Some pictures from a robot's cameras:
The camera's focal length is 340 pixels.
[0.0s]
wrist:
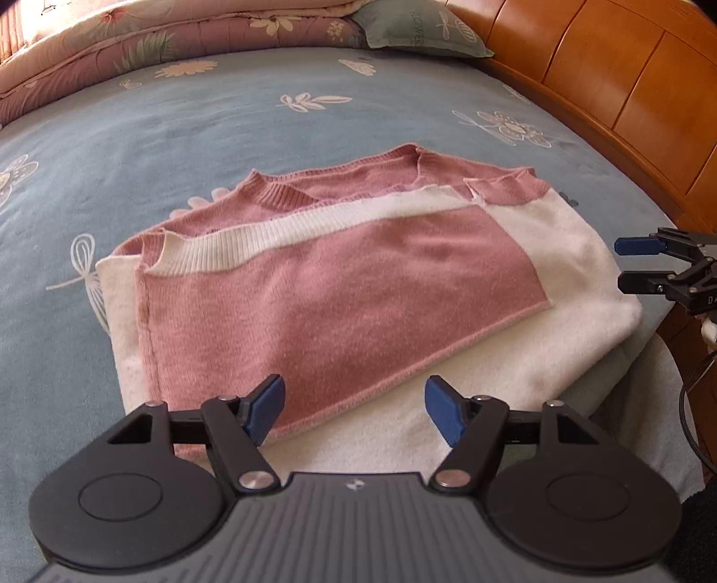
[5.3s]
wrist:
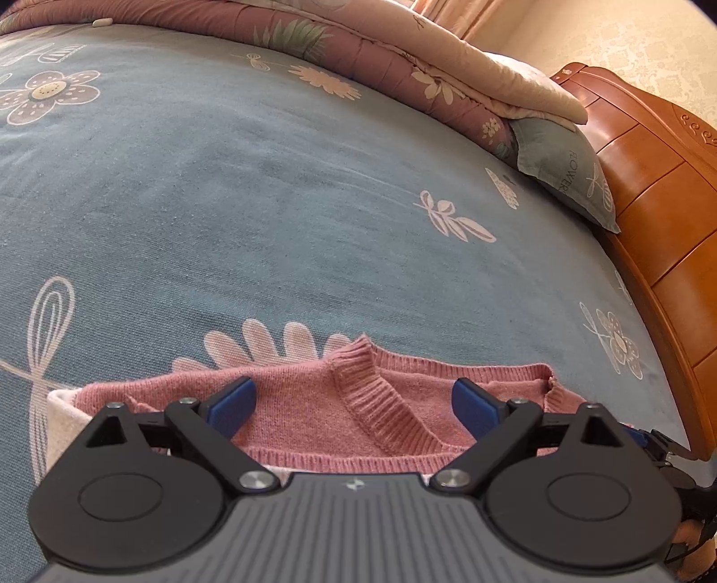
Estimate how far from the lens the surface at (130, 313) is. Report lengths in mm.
146
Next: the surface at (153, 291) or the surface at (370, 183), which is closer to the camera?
surface at (153, 291)
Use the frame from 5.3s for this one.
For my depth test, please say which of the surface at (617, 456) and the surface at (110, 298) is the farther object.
surface at (110, 298)
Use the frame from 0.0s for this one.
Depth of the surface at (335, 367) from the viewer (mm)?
186
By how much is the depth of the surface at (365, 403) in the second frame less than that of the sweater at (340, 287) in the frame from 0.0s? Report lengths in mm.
42
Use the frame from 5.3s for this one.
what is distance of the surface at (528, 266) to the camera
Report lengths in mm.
405
